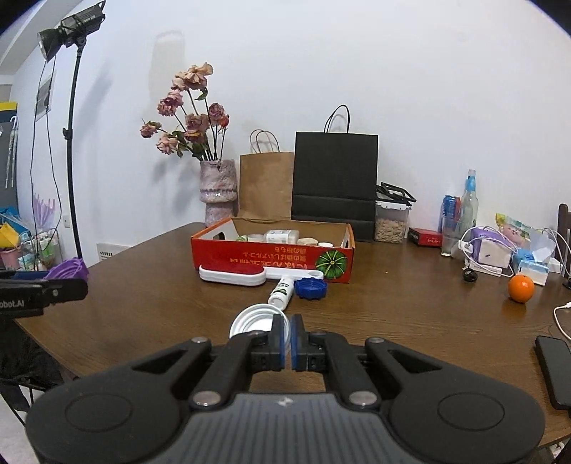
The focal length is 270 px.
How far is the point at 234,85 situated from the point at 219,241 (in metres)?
0.697

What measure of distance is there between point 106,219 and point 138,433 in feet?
5.022

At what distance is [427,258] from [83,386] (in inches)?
29.28

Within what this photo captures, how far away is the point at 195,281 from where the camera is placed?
1.641 ft

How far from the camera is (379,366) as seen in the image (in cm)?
7.5

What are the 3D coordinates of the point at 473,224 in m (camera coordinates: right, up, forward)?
(0.624, 0.109, 0.725)

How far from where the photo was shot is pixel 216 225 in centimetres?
64.5

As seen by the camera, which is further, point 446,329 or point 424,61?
point 424,61

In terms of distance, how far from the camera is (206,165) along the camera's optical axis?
0.834m

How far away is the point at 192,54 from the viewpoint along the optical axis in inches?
32.23

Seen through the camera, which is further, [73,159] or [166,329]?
[73,159]

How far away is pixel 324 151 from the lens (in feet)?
2.443

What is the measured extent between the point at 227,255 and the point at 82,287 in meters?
0.362

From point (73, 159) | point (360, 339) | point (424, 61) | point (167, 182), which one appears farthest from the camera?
point (73, 159)

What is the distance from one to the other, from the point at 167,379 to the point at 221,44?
1161 mm

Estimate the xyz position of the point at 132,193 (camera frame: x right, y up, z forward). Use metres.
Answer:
(-0.747, 0.309, 1.107)

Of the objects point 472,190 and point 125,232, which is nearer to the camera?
point 472,190

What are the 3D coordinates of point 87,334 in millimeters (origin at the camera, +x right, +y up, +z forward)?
(-297, -115, 303)

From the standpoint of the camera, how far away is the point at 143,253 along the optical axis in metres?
0.656

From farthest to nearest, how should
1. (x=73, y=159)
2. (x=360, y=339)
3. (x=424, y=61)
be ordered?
(x=73, y=159) → (x=424, y=61) → (x=360, y=339)

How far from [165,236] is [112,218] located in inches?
26.29

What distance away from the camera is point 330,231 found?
2.285 ft

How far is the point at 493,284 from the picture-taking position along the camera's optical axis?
1.563ft
